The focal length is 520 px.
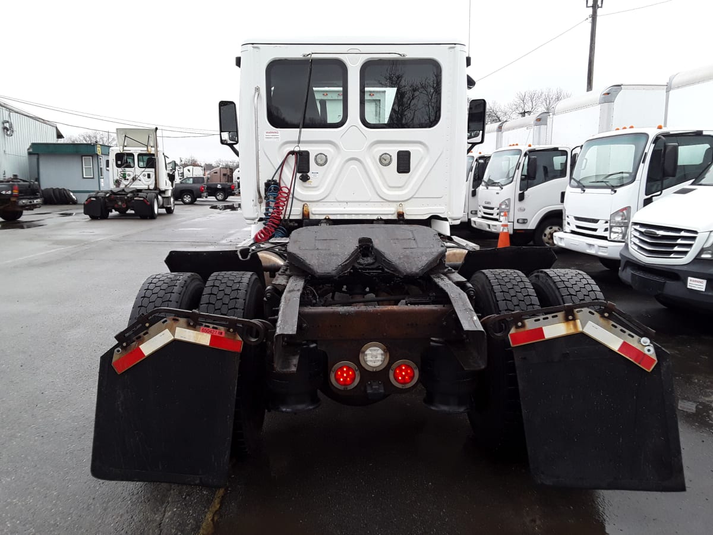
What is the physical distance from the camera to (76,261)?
1088 centimetres

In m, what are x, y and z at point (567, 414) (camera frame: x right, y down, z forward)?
(0.98, 0.68, 2.39)

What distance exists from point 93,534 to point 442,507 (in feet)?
5.83

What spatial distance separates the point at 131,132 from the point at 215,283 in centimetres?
2487

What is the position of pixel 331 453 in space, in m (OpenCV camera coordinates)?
(-0.16, 1.19, 3.30)

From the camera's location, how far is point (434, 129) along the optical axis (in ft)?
15.9

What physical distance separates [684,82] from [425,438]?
8.76 metres

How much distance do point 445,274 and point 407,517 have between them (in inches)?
54.5

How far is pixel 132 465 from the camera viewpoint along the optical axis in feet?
7.91

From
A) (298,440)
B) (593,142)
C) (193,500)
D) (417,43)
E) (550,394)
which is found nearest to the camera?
(550,394)

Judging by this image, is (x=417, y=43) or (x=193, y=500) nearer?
(x=193, y=500)

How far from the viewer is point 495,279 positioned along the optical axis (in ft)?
9.90

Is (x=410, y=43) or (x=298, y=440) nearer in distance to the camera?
(x=298, y=440)

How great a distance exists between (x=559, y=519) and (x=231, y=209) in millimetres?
30502

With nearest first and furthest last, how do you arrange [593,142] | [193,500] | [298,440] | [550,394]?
[550,394]
[193,500]
[298,440]
[593,142]

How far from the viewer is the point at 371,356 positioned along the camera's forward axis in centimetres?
261

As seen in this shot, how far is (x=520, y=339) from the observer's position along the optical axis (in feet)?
7.87

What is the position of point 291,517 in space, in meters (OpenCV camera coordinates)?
(-0.34, 1.30, 2.68)

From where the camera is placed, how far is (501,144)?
1565 cm

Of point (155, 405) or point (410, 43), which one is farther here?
point (410, 43)

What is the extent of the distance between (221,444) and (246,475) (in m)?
0.79

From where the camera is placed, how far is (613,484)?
7.71 ft

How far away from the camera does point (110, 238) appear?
15.0 m
